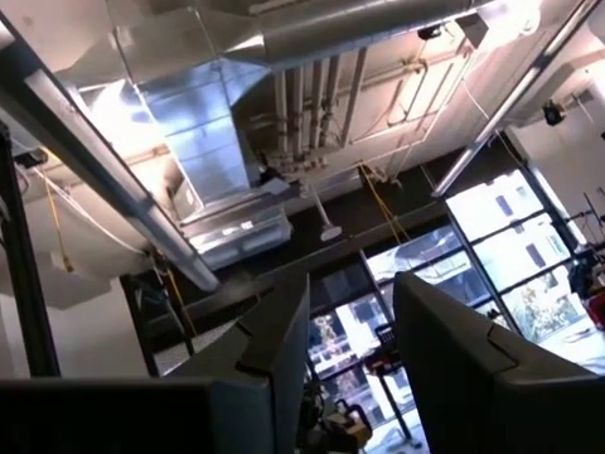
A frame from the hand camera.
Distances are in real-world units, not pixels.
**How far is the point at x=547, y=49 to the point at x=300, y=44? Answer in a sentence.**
The estimated distance from the point at x=300, y=44 to the point at x=547, y=49 is 2.67 meters.

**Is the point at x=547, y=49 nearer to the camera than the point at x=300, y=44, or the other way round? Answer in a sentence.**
Looking at the point at x=300, y=44 and the point at x=547, y=49, what sits nearer the lens is the point at x=300, y=44.

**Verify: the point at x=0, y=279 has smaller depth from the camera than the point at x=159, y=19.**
No.

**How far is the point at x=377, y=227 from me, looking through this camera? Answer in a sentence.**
Looking through the camera, the point at x=377, y=227 is about 4.91 meters away.

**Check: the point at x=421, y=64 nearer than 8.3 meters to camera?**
Yes.

